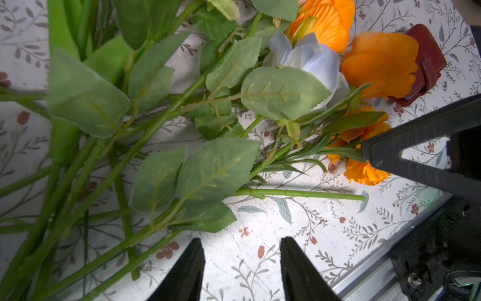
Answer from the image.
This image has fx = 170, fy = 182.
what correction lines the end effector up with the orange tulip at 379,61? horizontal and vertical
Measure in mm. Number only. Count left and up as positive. [-131, +87]
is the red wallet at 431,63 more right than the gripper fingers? yes
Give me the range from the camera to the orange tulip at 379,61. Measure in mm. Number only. 158
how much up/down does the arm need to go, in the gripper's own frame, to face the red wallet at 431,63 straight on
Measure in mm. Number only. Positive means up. +84
